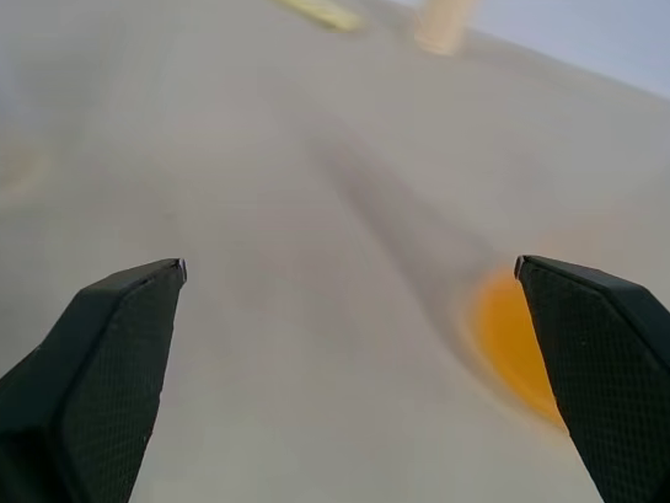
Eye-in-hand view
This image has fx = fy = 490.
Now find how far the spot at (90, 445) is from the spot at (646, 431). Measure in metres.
0.073

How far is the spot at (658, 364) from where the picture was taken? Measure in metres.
0.062

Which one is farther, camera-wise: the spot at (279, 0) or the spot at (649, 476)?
spot at (279, 0)

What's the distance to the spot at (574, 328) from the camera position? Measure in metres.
0.081

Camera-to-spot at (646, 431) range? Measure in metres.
0.064

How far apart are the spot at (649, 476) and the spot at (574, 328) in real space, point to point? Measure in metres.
0.024

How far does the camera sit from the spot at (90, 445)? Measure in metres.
0.062

